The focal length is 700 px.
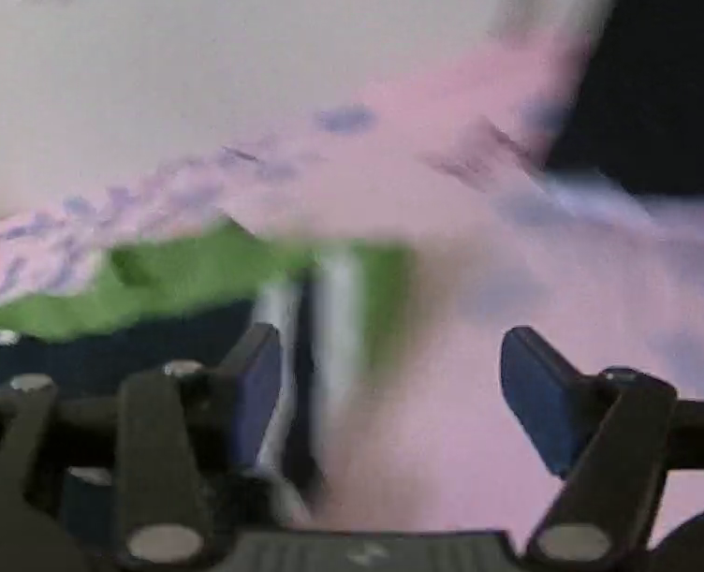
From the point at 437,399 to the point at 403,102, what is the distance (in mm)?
324

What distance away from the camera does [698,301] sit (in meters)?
0.256

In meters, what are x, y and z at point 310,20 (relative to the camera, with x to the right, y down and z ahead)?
(-0.036, -0.223, 0.548)

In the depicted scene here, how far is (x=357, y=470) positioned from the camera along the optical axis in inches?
11.24

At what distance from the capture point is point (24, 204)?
2.631 feet

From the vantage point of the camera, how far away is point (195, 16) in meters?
0.568

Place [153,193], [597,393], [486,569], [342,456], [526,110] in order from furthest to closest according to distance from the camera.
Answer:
[153,193] → [526,110] → [342,456] → [597,393] → [486,569]

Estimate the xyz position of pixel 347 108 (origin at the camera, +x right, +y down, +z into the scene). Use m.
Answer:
(-0.004, -0.157, 0.594)

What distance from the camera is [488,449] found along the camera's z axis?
261 mm

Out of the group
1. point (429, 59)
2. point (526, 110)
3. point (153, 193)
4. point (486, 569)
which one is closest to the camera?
point (486, 569)

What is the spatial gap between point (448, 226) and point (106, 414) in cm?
31.9

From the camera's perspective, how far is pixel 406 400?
0.991 feet

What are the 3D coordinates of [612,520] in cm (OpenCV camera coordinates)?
(2.5, 2.4, 6.2)

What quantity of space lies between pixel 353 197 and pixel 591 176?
0.196 m

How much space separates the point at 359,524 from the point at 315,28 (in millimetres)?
427

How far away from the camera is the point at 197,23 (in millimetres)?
574

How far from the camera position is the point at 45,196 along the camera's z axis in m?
0.779

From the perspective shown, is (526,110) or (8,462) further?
(526,110)

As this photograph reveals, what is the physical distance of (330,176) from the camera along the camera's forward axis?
1.704 ft

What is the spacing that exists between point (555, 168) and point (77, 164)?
579 millimetres

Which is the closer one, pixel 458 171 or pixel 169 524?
pixel 169 524

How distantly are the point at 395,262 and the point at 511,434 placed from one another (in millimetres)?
151

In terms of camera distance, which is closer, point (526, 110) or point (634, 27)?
point (634, 27)
